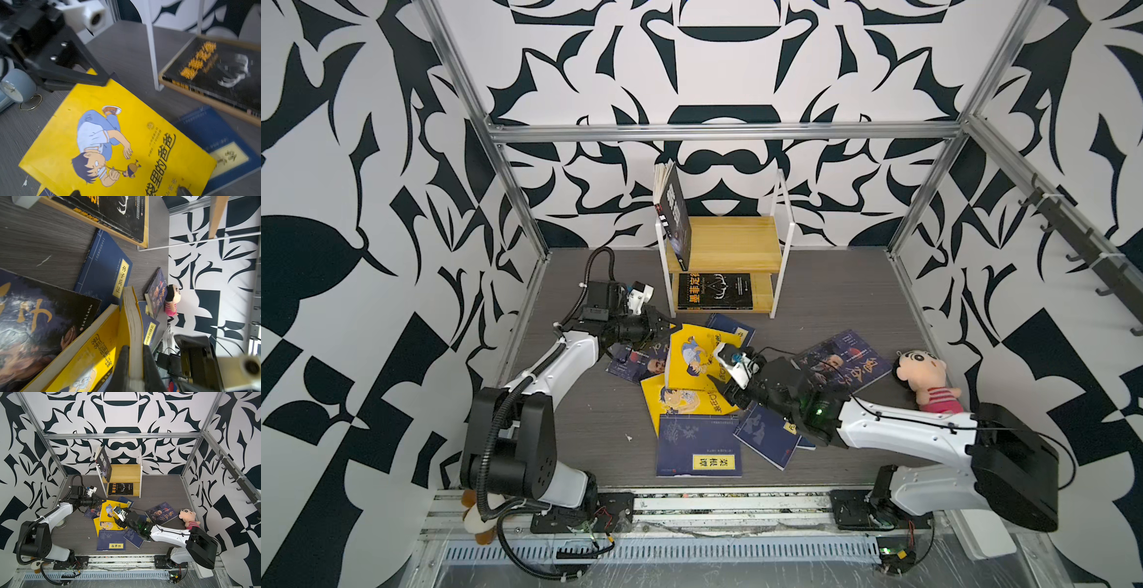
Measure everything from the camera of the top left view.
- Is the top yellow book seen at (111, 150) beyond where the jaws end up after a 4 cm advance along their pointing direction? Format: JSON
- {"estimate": true}
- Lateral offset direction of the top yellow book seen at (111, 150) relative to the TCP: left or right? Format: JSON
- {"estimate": "left"}
